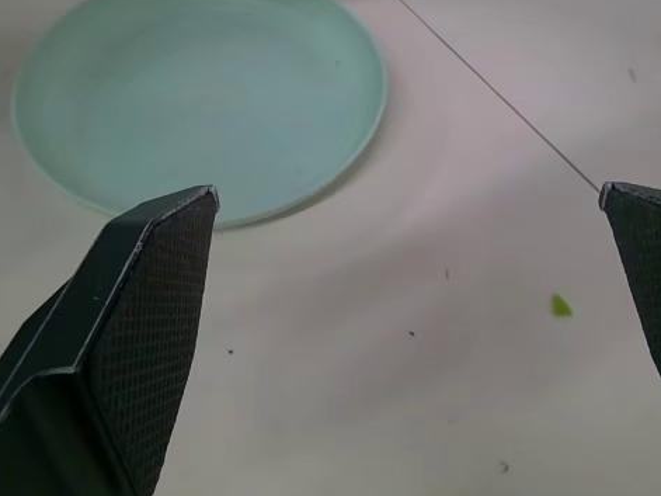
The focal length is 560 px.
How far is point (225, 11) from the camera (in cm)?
36.3
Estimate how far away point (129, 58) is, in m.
0.33
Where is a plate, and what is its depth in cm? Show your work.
Pixel: (233, 80)
Opposite edges: (19, 74), (381, 114)
Size in the image = √((381 − 19)² + (114 − 74)²) = 364 px
Actual size ≈ 19.3 cm
Depth = focal length × actual size ÷ size in the image = 560 × 19.3 ÷ 364 = 29.7 cm
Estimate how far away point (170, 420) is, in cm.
7.8
